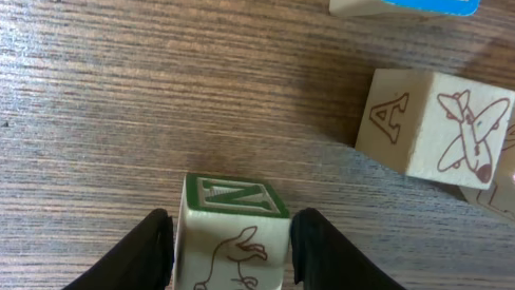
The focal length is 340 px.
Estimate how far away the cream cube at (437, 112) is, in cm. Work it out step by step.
Actual size ≈ 2.9 cm
Opposite edges: (421, 177), (447, 75)
Size in the image = √((447 − 421)² + (177 − 75)²) = 105 px
Depth = focal length × actual size / size in the image = 340 × 2.9 / 105 = 9.4 cm
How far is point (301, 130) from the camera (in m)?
0.122
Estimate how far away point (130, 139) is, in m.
0.115
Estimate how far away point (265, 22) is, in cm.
11.6
